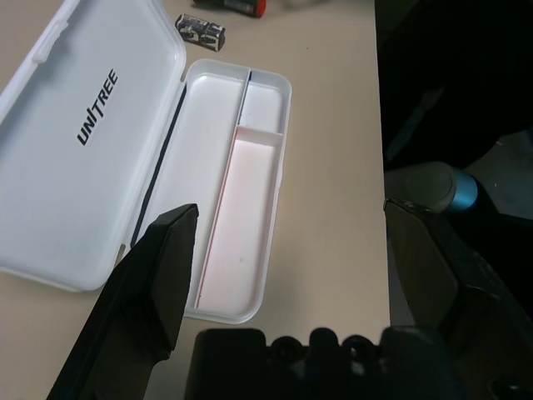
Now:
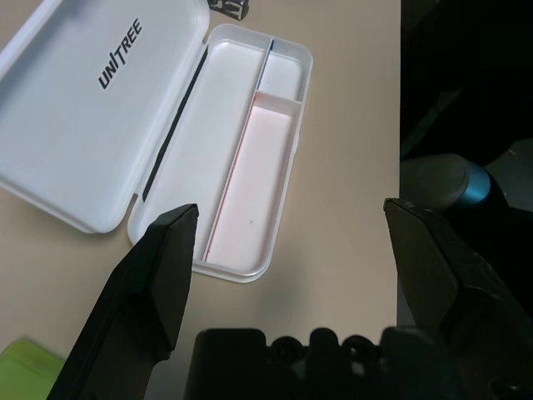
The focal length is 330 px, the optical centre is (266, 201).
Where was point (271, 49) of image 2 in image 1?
[250, 80]
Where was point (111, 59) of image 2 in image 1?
[88, 114]
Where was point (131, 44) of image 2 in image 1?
[108, 96]
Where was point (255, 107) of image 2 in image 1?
[237, 141]
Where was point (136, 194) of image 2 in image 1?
[123, 245]
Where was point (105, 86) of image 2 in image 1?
[84, 142]
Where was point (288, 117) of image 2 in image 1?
[271, 148]
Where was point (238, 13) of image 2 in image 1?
[215, 45]
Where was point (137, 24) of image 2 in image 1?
[113, 74]
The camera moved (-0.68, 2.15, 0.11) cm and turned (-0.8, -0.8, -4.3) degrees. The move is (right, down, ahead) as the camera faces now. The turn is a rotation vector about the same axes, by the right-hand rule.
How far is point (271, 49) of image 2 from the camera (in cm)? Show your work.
In image 1: (250, 80)
Lens distortion: small
Without the rotation = (250, 80) rotated by (0.8, 0.8, 4.3) degrees = (264, 74)
Disparity in y = 74 - 49 = 25 px
Pixels from centre = 74 - 201 = -127 px
Depth = (focal length · move down - pixels from centre · move ahead) / disparity = (330 · 2.15 - (-127) · 0.11) / 25 = (709.5 - (-13.97)) / 25 = 723.47 / 25 = 28.9 cm
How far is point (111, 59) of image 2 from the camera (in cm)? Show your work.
In image 1: (88, 114)
Lens distortion: small
Without the rotation = (88, 114) rotated by (0.8, 0.8, 4.3) degrees = (100, 97)
Disparity in y = 97 - 59 = 38 px
Pixels from centre = 97 - 201 = -104 px
Depth = (focal length · move down - pixels from centre · move ahead) / disparity = (330 · 2.15 - (-104) · 0.11) / 38 = (709.5 - (-11.44)) / 38 = 720.94 / 38 = 19.0 cm
